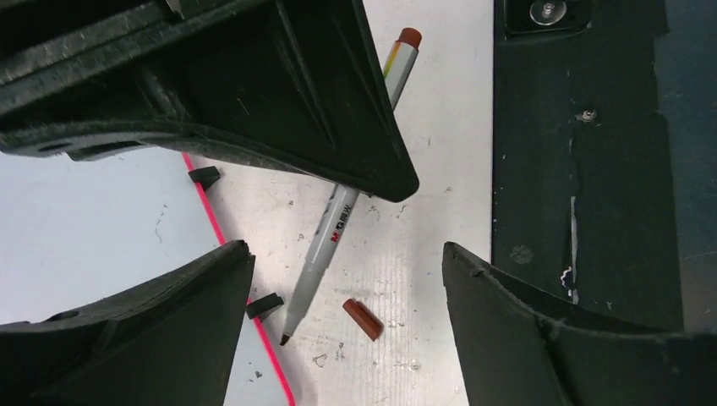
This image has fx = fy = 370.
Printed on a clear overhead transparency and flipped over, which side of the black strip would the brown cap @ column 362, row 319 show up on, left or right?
right

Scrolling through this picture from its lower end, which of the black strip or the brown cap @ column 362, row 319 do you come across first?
the brown cap

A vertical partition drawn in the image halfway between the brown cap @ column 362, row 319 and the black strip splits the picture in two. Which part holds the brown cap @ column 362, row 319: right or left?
left

